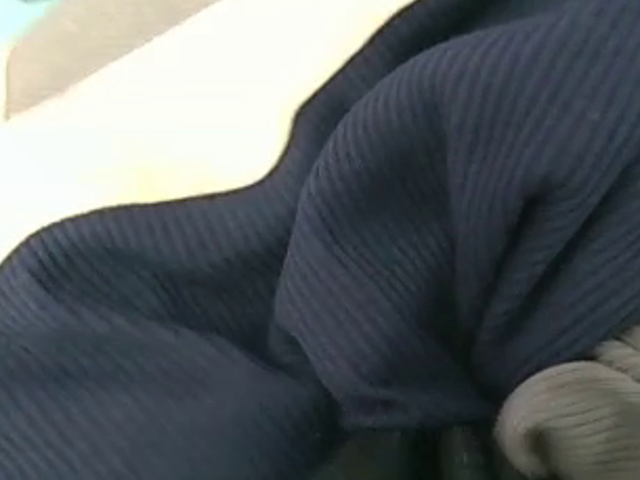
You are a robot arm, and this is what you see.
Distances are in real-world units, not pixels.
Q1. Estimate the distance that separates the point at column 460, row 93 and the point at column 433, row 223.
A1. Approximately 1.7 centimeters

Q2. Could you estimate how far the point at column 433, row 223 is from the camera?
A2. Approximately 11.1 centimeters

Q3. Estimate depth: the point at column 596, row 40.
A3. Approximately 10.4 centimeters

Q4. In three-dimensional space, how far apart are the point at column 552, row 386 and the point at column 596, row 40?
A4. Approximately 4.4 centimeters

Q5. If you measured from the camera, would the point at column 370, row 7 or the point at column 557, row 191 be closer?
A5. The point at column 557, row 191

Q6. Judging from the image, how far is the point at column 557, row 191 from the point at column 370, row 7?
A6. Approximately 4.2 centimeters

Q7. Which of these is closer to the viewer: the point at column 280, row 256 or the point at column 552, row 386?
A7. The point at column 552, row 386

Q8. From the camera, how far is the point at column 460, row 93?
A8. Approximately 10.7 centimeters

